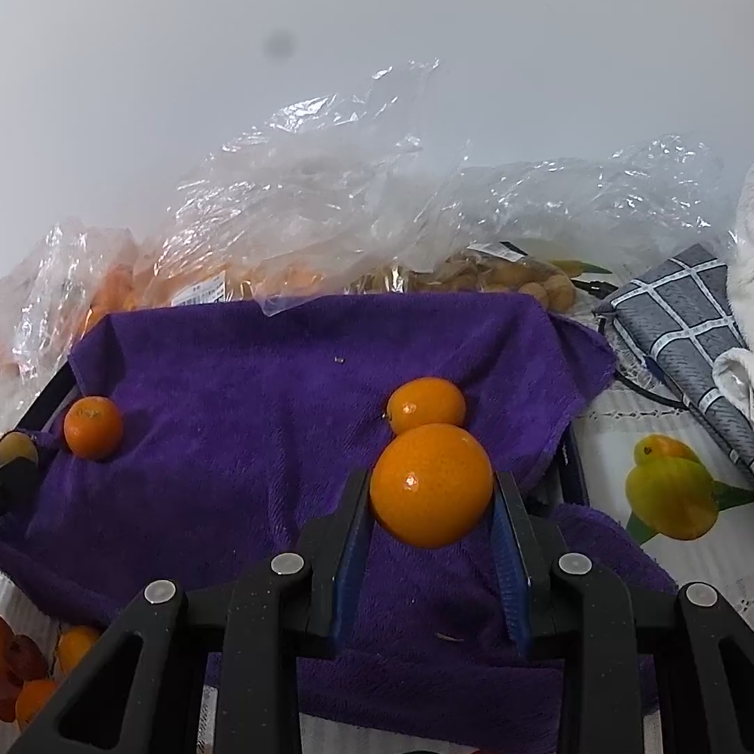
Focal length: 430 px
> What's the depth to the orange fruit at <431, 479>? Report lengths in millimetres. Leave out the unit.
100
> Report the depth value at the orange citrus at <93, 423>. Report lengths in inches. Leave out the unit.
7.4
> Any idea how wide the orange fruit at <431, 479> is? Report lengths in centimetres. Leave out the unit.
3.0
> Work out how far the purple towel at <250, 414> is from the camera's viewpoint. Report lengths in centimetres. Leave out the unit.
22.4
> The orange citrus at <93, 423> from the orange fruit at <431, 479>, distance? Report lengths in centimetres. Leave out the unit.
21.3
